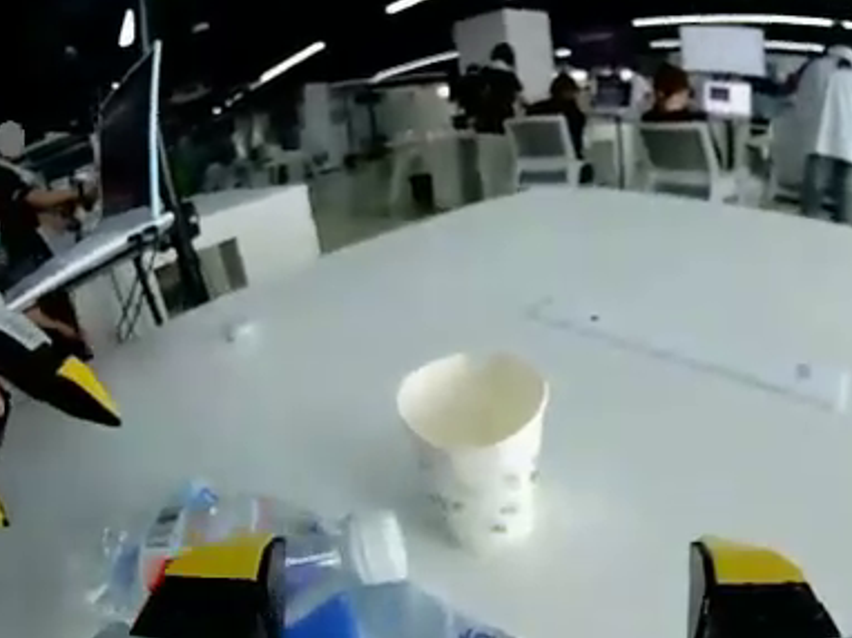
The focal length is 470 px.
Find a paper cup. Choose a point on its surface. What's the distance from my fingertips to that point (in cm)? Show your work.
Where the fingertips would meet: at (517, 530), depth ≈ 12.8 cm
Paper cup: at (473, 407), depth ≈ 22.7 cm
Forward = object depth − fingertip depth = 22.7 − 12.8 = 9.9 cm
Right of the fingertips ≈ -1.3 cm
Down from the fingertips ≈ -2.2 cm
Distance = √(forward² + right² + down²) = √(9.9² + (-1.3)² + (-2.2)²) = 10.2 cm
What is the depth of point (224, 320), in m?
0.561
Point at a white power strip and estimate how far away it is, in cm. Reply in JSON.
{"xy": [824, 384], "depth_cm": 29.0}
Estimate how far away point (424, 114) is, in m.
4.934
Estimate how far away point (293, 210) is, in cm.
193.6
